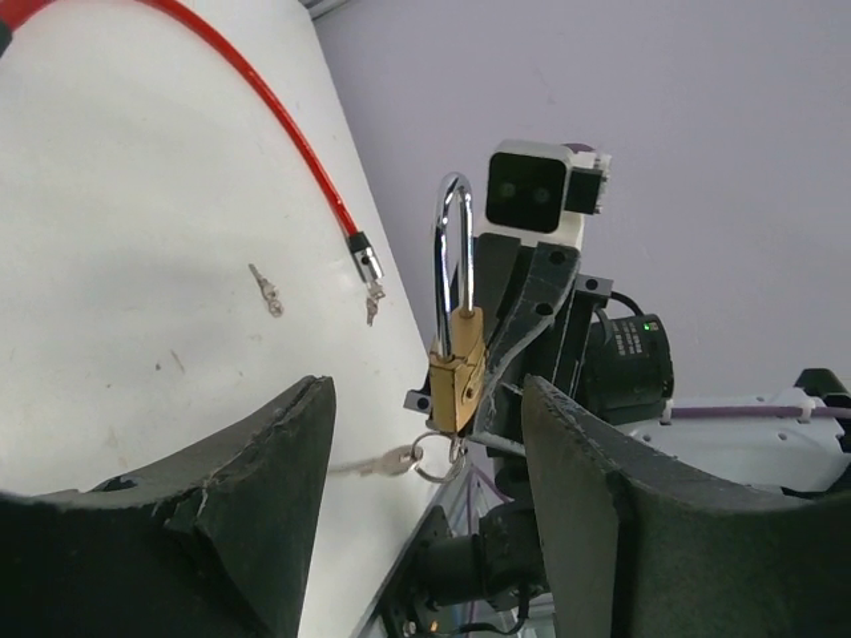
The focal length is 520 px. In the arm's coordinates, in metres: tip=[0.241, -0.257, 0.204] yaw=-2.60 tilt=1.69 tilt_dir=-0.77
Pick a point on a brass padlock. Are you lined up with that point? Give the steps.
Brass padlock: at (456, 355)
Where the gripper would land, going straight down: (426, 387)
Offset right in the image ≈ -0.006 m (measured parallel to the ground, though from here the point appears right of the landing spot)
Offset up in the image ≈ 0.001 m
Image right, in the arm's axes = (cos(yaw), sin(yaw)) = (cos(-2.60), sin(-2.60)) = (-0.857, -0.516)
Image up, in the arm's axes = (-sin(yaw), cos(yaw)) = (0.516, -0.857)
Move = offset right * image right + offset up * image up = -0.006 * (-0.857, -0.516) + 0.001 * (0.516, -0.857) = (0.006, 0.002) m
Goal = tip + move = (0.241, -0.257) + (0.006, 0.002) = (0.247, -0.255) m
Length of the move = sqrt(0.006^2 + 0.002^2) = 0.006 m
Lined up (within 0.02 m)? 0.006 < 0.02, so yes
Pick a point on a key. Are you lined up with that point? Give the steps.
Key: at (394, 464)
Where the gripper would land, going straight down: (426, 387)
Offset right in the image ≈ 0.287 m (measured parallel to the ground, though from here the point appears left of the landing spot)
Offset up in the image ≈ 0.263 m (measured parallel to the ground, though from here the point appears below the landing spot)
Image right, in the arm's axes = (cos(yaw), sin(yaw)) = (cos(-2.60), sin(-2.60)) = (-0.857, -0.516)
Image up, in the arm's axes = (-sin(yaw), cos(yaw)) = (0.516, -0.857)
Move = offset right * image right + offset up * image up = 0.287 * (-0.857, -0.516) + 0.263 * (0.516, -0.857) = (-0.110, -0.373) m
Goal = tip + move = (0.241, -0.257) + (-0.110, -0.373) = (0.131, -0.630) m
Length of the move = sqrt((-0.110)^2 + (-0.373)^2) = 0.389 m
Lined up (within 0.02 m)? 0.389 >= 0.02, so no
